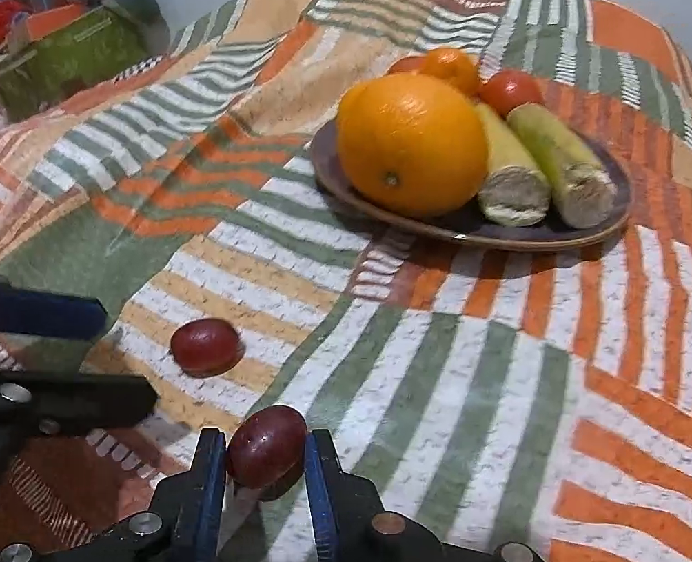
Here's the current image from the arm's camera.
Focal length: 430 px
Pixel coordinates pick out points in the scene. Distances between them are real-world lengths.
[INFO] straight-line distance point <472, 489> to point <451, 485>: 0.7 centimeters
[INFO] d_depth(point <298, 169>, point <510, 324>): 9.3 centimeters
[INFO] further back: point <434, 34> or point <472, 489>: Point <434, 34>
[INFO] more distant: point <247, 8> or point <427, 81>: Point <247, 8>
